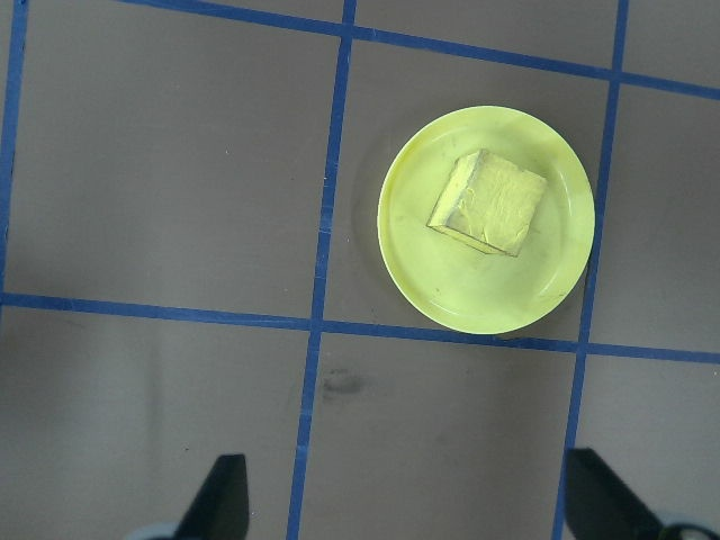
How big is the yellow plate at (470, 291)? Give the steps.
Actual size ≈ 18.5 cm
Opposite edges: (486, 106), (486, 333)
Size in pixels = 333 - 106 = 227 px
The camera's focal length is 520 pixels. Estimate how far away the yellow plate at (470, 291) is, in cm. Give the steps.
Distance = focal length * actual size / size in pixels = 520 * 18.5 / 227 = 42.4 cm
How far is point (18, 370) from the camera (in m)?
0.395
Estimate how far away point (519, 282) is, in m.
0.443
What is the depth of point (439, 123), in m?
0.416
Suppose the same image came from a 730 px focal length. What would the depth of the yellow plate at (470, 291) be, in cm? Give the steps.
Distance = focal length * actual size / size in pixels = 730 * 18.5 / 227 = 59.5 cm
